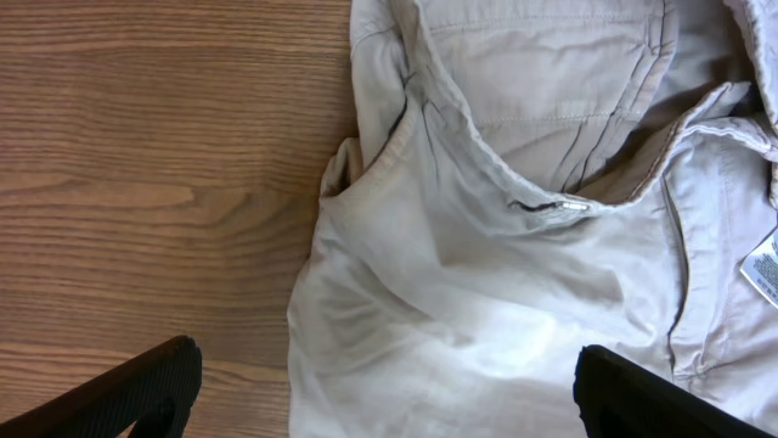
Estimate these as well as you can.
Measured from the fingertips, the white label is 28 cm away.
